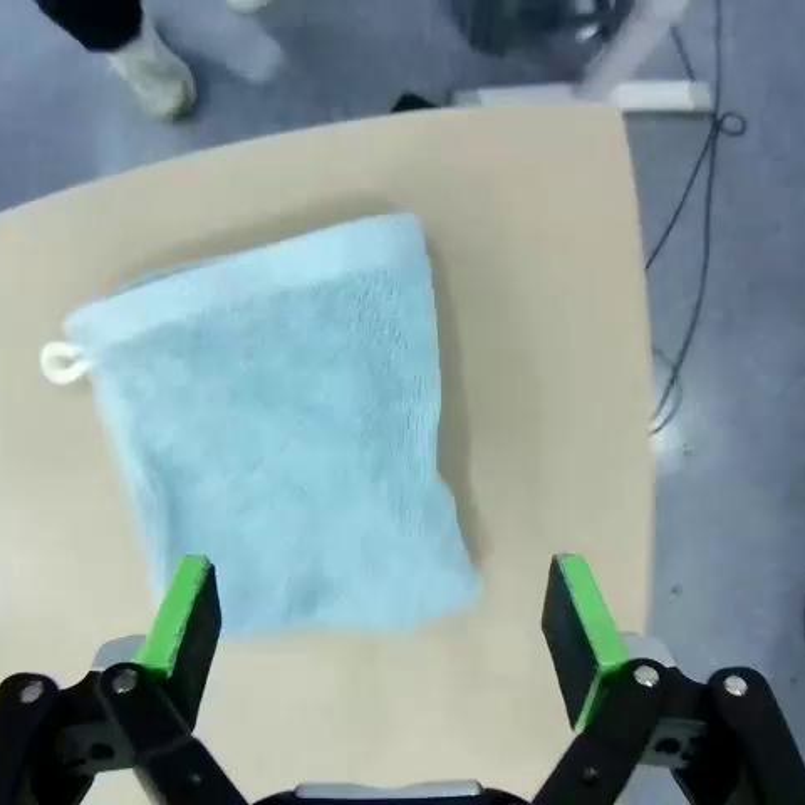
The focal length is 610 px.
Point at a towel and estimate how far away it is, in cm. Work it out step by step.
Pixel: (279, 443)
Edge pixels: (224, 256), (330, 626)
Size in pixels = √((330 − 224)² + (626 − 256)²) = 385 px
Actual size ≈ 17.8 cm
Distance from the camera = focal length × actual size / size in pixels = 610 × 17.8 / 385 = 28.2 cm
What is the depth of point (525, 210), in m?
0.256
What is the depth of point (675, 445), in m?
1.150
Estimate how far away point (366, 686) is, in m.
0.320
